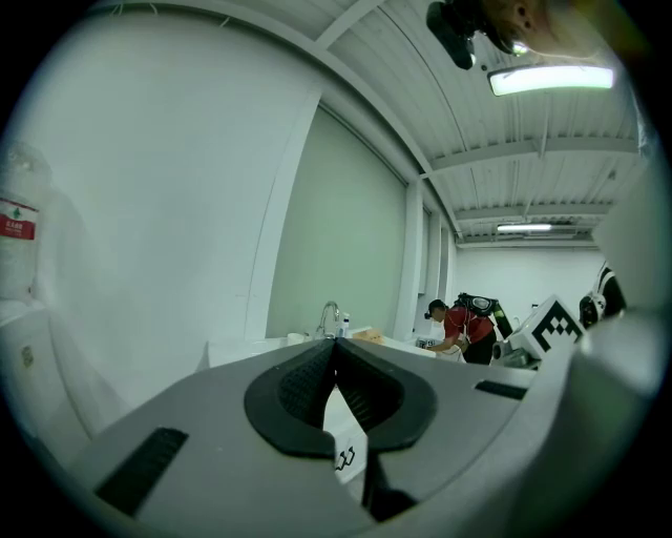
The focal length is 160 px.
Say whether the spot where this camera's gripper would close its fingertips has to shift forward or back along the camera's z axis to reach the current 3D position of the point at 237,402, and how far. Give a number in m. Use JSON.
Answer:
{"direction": "back", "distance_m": 0.067}

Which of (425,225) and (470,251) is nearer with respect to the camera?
(425,225)

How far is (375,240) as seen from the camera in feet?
4.528

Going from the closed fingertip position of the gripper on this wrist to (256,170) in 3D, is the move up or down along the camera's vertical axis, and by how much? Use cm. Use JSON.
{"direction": "up", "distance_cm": 44.1}

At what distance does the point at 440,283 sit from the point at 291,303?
119.15 inches

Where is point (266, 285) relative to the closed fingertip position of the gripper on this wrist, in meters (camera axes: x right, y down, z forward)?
(-0.298, 0.020, 0.516)

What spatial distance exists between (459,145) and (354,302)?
2.025 meters

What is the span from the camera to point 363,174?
1197 mm

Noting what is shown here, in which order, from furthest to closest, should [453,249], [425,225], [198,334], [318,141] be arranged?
[453,249]
[425,225]
[318,141]
[198,334]

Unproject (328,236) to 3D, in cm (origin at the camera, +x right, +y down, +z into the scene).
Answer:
(-5.0, -19.8, 100.6)

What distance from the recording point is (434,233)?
2.371 m

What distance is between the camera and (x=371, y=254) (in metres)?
1.353

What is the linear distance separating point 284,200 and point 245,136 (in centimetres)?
31.8

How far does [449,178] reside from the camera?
172.7cm

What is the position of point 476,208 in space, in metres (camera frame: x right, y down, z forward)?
(2.570, -1.085, 2.243)

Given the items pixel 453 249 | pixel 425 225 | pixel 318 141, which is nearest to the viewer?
pixel 318 141

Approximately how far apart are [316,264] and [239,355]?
63.5 centimetres

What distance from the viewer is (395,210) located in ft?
5.269

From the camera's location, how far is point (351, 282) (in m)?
1.200

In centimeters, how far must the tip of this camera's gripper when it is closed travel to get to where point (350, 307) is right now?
114.9

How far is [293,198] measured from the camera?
31.91 inches

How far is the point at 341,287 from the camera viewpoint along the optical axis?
1.135 metres

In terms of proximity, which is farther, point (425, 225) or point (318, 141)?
point (425, 225)

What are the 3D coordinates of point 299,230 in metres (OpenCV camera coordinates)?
(-0.202, -0.208, 0.863)

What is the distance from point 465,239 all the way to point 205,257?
4513mm

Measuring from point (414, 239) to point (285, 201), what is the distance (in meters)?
1.580

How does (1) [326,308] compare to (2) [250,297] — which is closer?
(2) [250,297]
